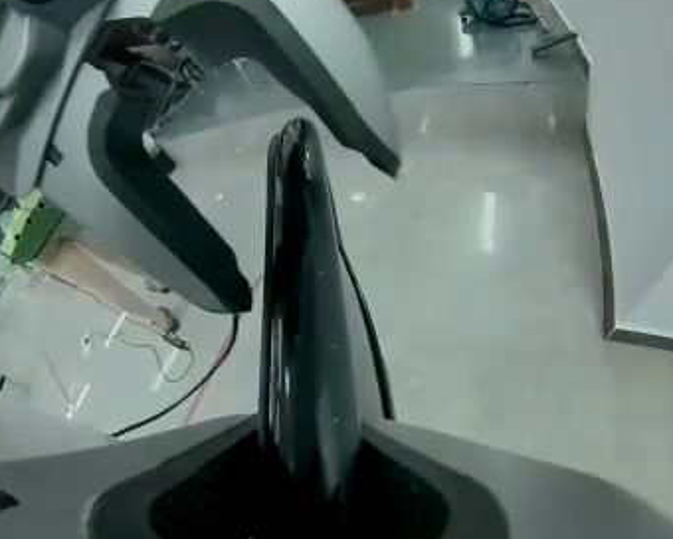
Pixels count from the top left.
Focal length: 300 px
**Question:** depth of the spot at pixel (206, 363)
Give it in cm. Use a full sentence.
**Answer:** The spot at pixel (206, 363) sits 129.4 cm from the camera.

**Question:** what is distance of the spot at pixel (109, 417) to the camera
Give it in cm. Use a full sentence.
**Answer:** The spot at pixel (109, 417) appears at a camera distance of 131.7 cm.

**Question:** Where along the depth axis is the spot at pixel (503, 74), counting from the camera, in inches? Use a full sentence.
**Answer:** Seen from the camera, the spot at pixel (503, 74) lies at a depth of 49.4 in.

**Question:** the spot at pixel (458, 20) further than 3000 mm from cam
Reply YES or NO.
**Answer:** NO.

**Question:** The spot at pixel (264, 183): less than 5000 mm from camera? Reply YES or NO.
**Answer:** YES.

